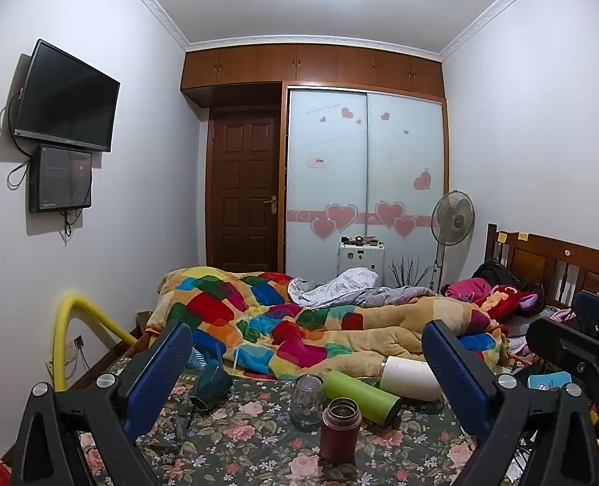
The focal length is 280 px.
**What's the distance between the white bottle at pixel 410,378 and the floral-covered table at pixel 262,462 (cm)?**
33.1

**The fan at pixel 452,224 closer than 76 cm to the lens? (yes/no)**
No

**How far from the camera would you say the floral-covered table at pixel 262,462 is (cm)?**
35.7

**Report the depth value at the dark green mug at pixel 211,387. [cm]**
48.6

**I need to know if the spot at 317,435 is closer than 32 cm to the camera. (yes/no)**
No

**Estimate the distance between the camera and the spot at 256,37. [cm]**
211.8

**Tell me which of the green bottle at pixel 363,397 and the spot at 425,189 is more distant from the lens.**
spot at 425,189

